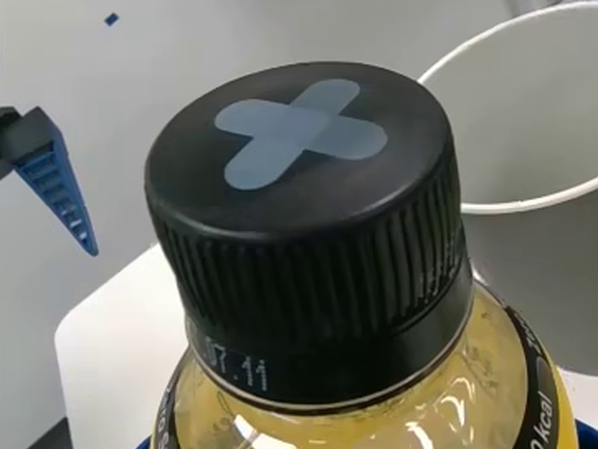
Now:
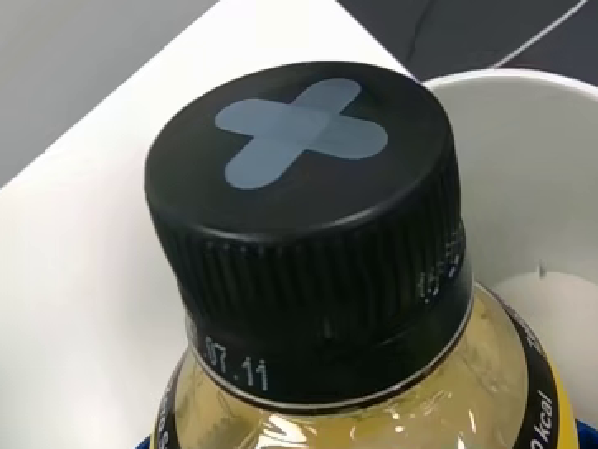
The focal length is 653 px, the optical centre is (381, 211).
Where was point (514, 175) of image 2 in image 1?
[561, 109]
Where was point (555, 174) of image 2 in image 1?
[589, 97]
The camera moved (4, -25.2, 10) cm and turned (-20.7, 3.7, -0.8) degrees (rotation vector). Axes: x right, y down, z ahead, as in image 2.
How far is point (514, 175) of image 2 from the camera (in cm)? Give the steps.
Same point in image 1: (561, 109)
Lens distortion: small
Without the rotation = (561, 109) rotated by (20.7, -3.7, 0.8) degrees = (540, -153)
Shift in y = -153 - 175 = -328 px
Pixels from centre = -153 - 211 = -364 px
Depth = (focal length * move down - pixels from centre * move ahead) / shift = (653 * (-25.2) - (-364) * 10) / (-328) = (-16455.6 - (-3640)) / (-328) = -12815.6 / (-328) = 39.1 cm
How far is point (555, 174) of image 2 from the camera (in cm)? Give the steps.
Same point in image 1: (589, 97)
Lens distortion: small
Without the rotation = (589, 97) rotated by (20.7, -3.7, 0.8) degrees = (572, -167)
Shift in y = -167 - 174 = -341 px
Pixels from centre = -167 - 211 = -378 px
Depth = (focal length * move down - pixels from centre * move ahead) / shift = (653 * (-25.2) - (-378) * 10) / (-341) = (-16455.6 - (-3780)) / (-341) = -12675.6 / (-341) = 37.2 cm
